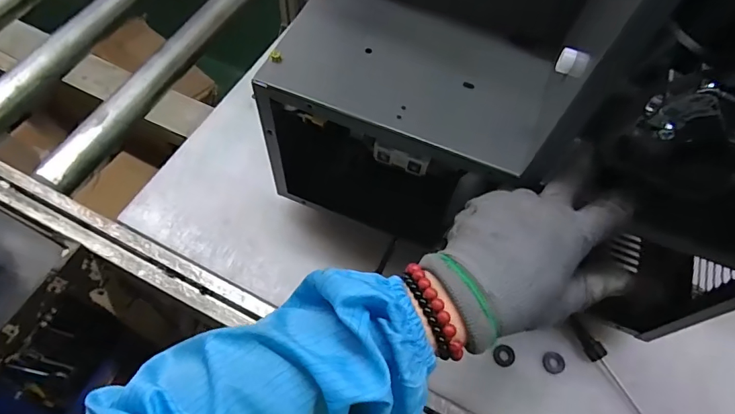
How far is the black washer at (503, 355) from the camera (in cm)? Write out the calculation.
Edge pixels: (503, 344), (503, 367)
Physical size ≈ 2.4 cm
Size in the image = 367 - 344 = 23 px
Focal length ≈ 460 px
Depth = focal length * physical size / size in the image = 460 * 2.4 / 23 = 48.0 cm
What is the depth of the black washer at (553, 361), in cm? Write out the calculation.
Edge pixels: (542, 362), (565, 362)
Physical size ≈ 2.4 cm
Size in the image = 565 - 542 = 23 px
Depth = focal length * physical size / size in the image = 460 * 2.4 / 23 = 48.0 cm
